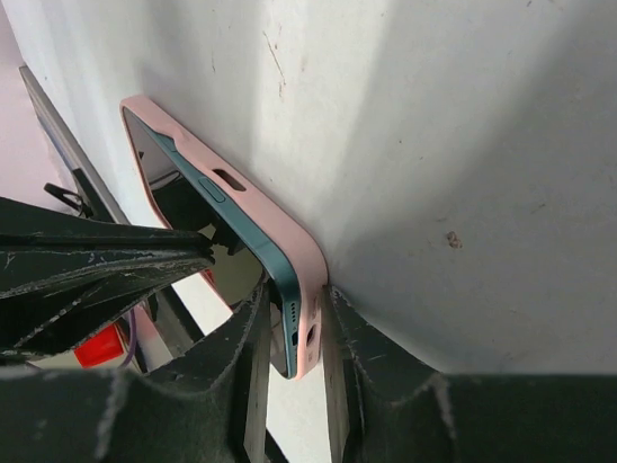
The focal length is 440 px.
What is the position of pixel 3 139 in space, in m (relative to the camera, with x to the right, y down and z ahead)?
(-0.453, -0.137, 0.644)

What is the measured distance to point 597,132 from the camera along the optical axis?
0.065 m

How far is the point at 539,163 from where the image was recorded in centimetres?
7.4

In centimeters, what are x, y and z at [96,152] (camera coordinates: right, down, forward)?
(-19.9, -7.4, 40.9)

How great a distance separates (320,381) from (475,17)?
0.513 ft

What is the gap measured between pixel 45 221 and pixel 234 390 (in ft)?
0.396

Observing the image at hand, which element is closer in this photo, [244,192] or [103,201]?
[244,192]

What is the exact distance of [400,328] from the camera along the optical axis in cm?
12.6

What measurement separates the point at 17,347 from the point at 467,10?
0.599ft

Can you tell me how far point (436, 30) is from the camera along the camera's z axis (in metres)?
0.080

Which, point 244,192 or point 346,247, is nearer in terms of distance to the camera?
point 346,247

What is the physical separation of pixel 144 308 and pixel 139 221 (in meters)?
0.143

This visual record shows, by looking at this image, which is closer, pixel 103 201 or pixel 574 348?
pixel 574 348

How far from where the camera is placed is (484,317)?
98mm

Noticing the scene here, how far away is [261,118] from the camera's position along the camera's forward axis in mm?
143

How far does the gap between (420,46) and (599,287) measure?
5.4cm

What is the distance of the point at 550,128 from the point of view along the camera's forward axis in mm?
71

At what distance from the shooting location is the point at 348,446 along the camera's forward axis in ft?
0.198

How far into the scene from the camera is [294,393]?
0.227 metres

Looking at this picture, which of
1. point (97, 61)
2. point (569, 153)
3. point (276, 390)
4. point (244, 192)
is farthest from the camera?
point (97, 61)

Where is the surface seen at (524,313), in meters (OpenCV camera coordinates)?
(0.044, 0.017, 0.089)

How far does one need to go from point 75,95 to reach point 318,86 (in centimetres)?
34.5

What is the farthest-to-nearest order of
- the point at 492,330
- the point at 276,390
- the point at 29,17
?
1. the point at 29,17
2. the point at 276,390
3. the point at 492,330
